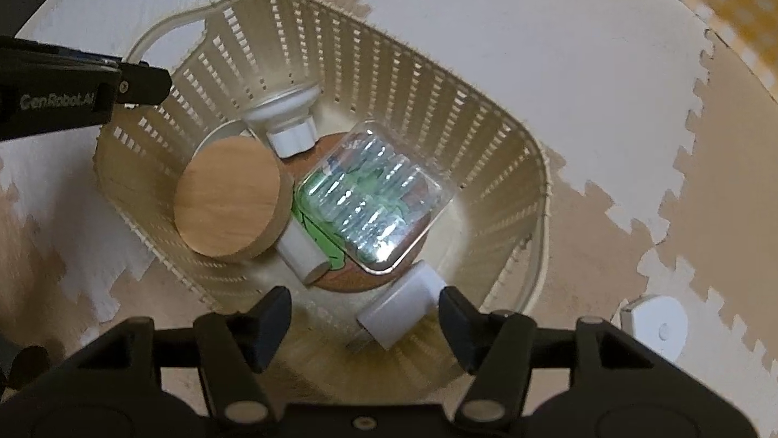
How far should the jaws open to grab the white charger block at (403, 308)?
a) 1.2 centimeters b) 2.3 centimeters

b) 2.3 centimeters

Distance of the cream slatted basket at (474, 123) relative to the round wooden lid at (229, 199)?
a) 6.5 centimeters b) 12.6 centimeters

b) 12.6 centimeters

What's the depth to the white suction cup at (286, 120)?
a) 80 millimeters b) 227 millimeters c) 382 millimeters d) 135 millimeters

b) 227 millimeters

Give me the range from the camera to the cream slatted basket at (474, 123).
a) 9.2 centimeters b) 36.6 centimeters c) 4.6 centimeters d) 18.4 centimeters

d) 18.4 centimeters

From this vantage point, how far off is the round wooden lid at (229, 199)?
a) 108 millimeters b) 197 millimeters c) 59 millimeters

b) 197 millimeters

